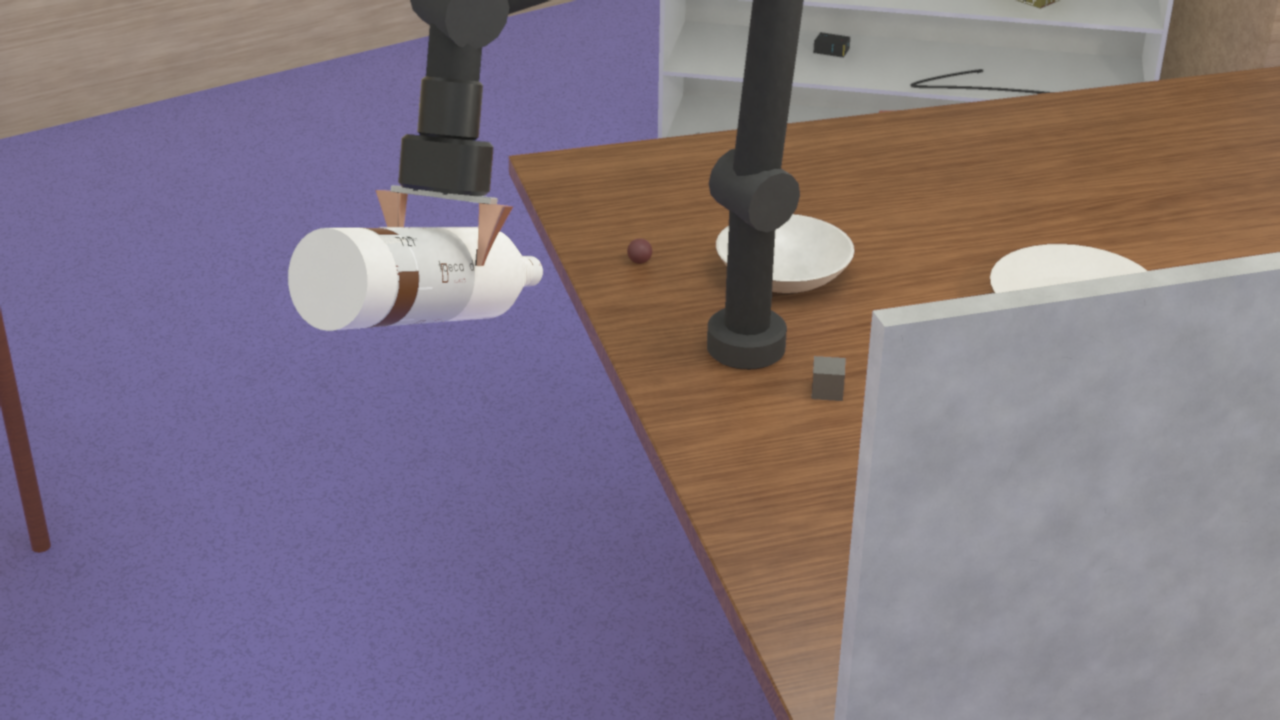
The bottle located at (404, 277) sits 1.56 m from the camera.
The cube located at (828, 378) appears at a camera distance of 1.87 m.
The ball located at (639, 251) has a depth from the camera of 2.10 m.
